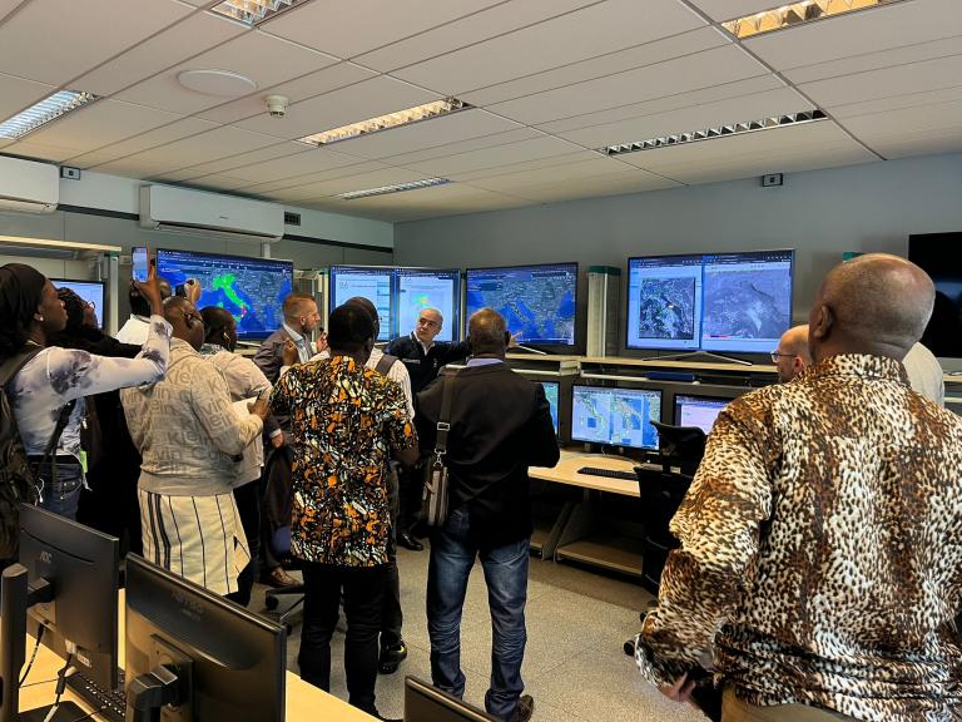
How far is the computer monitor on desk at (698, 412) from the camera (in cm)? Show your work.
Endpoints: (674, 401), (729, 401)
Actual size ≈ 30.2 cm
Size in the image = 729 − 674 = 55 px
Focal length ≈ 730 px
Distance from the camera = focal length × actual size ÷ size in the image = 730 × 30.2 ÷ 55 = 400.8 cm
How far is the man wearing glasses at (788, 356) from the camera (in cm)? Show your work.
Endpoints: (790, 327), (790, 380)
Actual size ≈ 18.6 cm
Size in the image = 380 − 327 = 53 px
Distance from the camera = focal length × actual size ÷ size in the image = 730 × 18.6 ÷ 53 = 256.2 cm
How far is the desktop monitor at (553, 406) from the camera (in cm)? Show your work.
Endpoints: (541, 381), (558, 435)
Actual size ≈ 35.8 cm
Size in the image = √((558 − 541)² + (435 − 381)²) = 57 px
Distance from the camera = focal length × actual size ÷ size in the image = 730 × 35.8 ÷ 57 = 458.5 cm
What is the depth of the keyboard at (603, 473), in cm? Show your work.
Endpoints: (577, 470), (637, 476)
Actual size ≈ 32.7 cm
Size in the image = √((637 − 577)² + (476 − 470)²) = 60 px
Distance from the camera = focal length × actual size ÷ size in the image = 730 × 32.7 ÷ 60 = 397.9 cm
